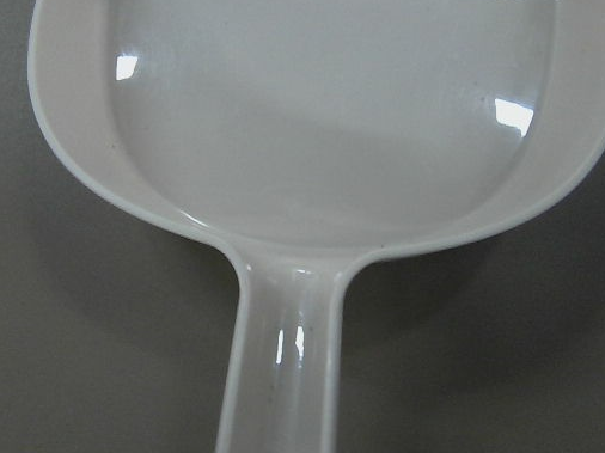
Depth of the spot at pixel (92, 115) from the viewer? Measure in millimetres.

approximately 232 mm

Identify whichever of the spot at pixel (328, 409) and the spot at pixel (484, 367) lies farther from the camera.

the spot at pixel (484, 367)

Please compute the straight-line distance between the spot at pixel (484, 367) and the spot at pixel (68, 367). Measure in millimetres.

approximately 164 mm

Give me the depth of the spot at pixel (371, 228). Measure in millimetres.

approximately 229 mm

